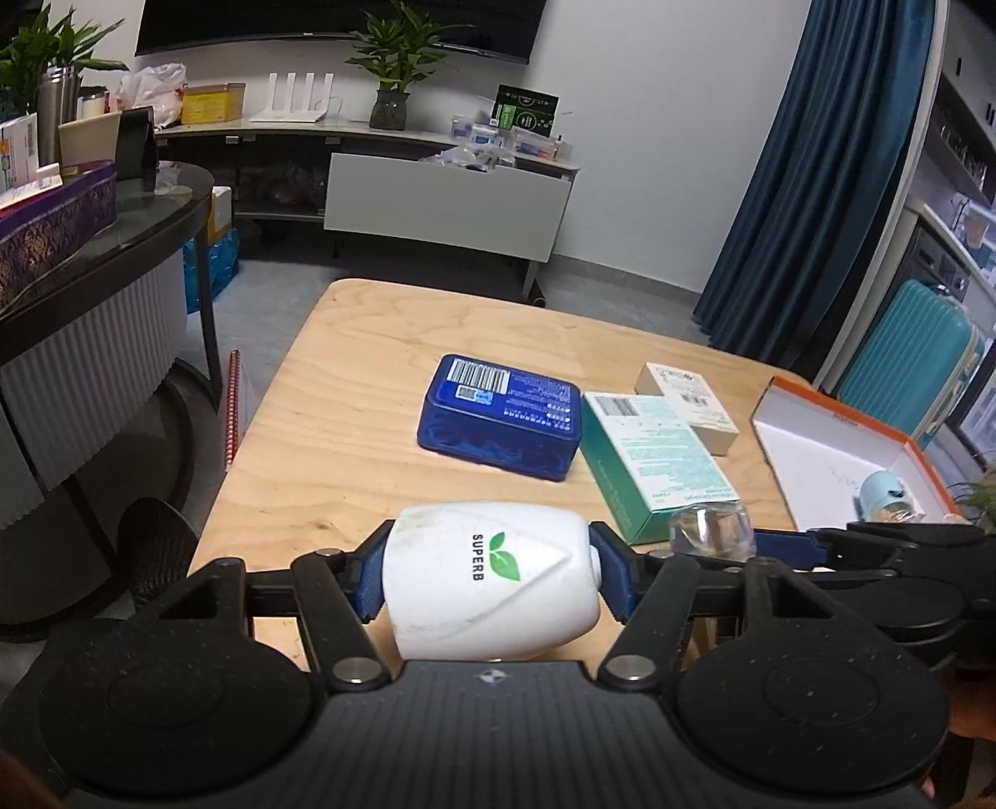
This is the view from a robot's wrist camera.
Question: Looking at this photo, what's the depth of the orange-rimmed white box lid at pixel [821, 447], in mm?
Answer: 384 mm, roughly.

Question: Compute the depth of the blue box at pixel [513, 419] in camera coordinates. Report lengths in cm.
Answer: Roughly 25.5 cm from the viewpoint.

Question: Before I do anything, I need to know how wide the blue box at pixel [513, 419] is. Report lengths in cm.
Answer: 8.8 cm wide.

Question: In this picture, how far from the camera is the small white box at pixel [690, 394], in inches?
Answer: Its depth is about 13.5 in.

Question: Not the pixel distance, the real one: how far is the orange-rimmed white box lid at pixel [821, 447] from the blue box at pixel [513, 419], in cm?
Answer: Somewhere around 34.1 cm.

